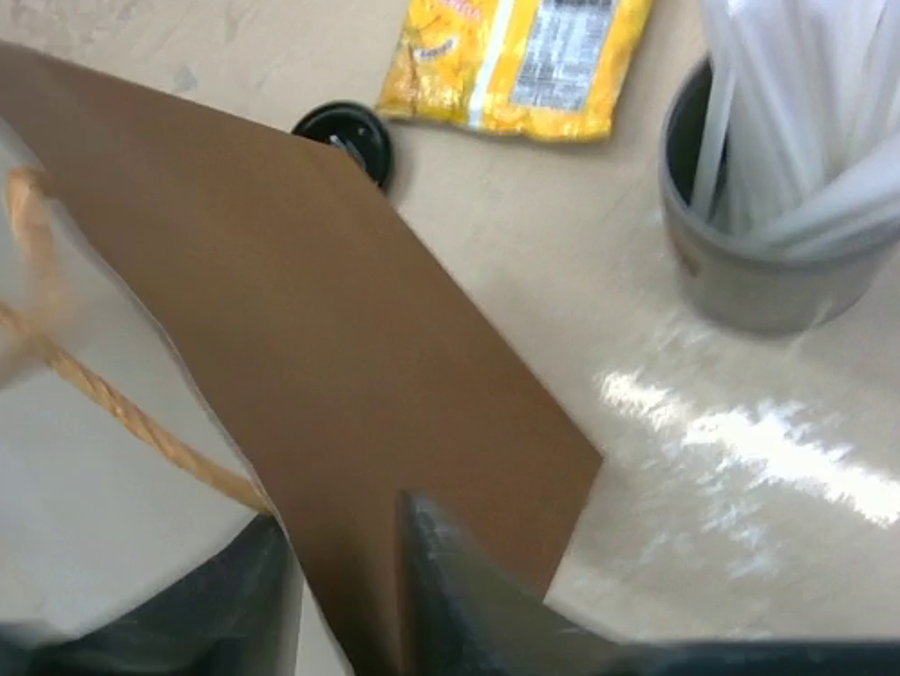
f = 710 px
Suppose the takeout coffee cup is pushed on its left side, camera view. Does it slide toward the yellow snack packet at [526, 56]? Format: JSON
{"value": "no"}
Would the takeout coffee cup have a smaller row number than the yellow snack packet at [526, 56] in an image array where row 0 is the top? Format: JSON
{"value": "no"}
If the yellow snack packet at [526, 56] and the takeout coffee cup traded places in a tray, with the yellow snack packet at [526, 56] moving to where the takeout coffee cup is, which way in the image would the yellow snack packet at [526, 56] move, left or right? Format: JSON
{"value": "right"}
